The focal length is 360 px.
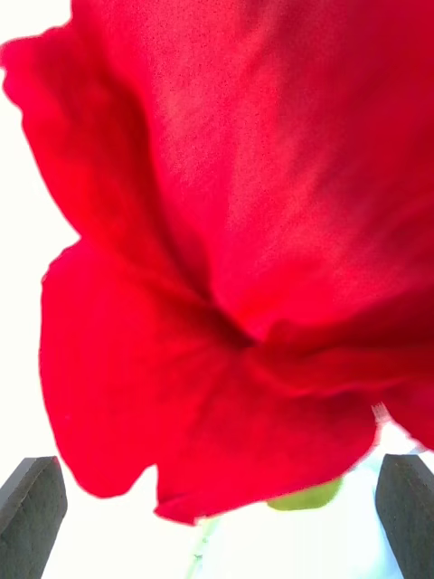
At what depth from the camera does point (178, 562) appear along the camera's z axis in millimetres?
147

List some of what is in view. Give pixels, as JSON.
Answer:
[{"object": "red flower", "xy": [235, 254]}]

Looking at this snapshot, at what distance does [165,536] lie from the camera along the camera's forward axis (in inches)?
5.60

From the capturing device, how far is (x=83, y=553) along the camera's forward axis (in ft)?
0.485

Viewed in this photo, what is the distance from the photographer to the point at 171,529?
0.463 ft

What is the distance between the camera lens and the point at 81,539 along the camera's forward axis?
0.145 metres
